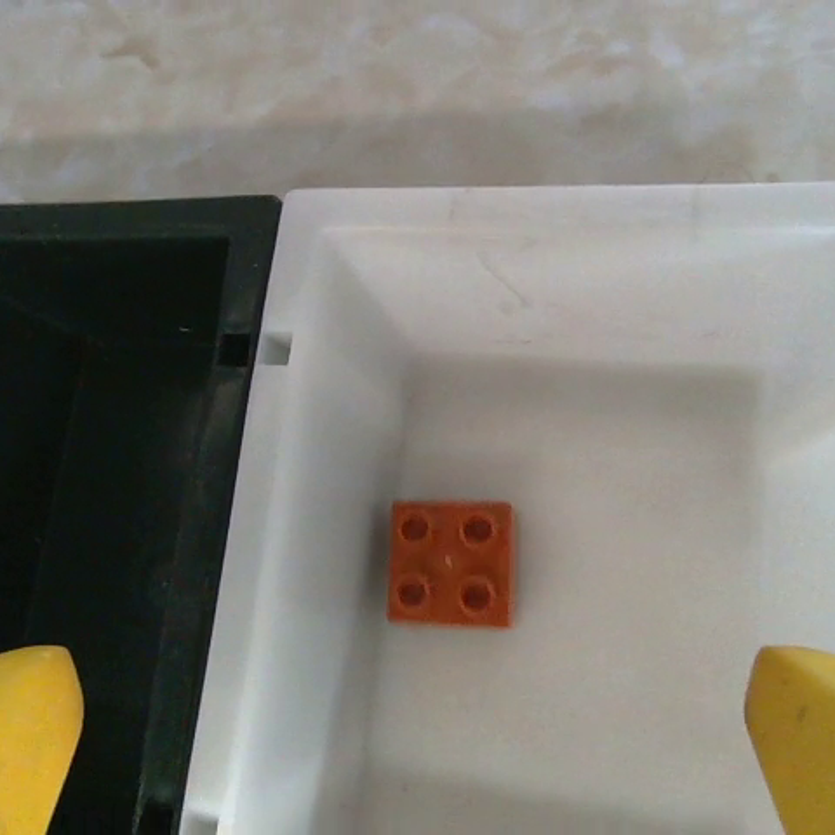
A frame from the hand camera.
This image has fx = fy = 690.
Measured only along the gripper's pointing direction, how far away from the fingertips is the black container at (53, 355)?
Measured along the approach axis, the fingertips are short of the black container at (53, 355) by 14.5cm.
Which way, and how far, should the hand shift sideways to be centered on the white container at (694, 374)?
I need to move sideways to line up with the white container at (694, 374), and the move is 7.7cm right.
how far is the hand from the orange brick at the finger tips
The gap between the jaw tips and the orange brick is about 8.0cm.
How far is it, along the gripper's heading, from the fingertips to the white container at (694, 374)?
Ignoring sideways offset, the white container at (694, 374) is ahead of the fingertips along the tool axis by 10.4cm.
